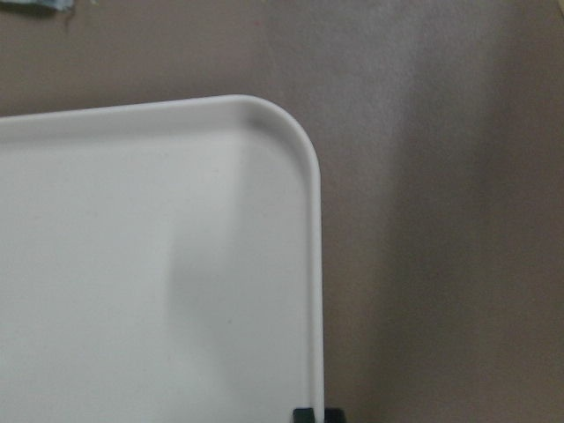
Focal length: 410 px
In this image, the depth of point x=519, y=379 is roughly 0.18 m.
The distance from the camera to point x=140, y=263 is 0.20 m.
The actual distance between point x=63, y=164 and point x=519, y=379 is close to 0.24 m.
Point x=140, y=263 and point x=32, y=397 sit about 0.08 m from each other.
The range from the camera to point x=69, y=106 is 0.22 m.
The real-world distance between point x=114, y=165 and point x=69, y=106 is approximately 0.04 m.
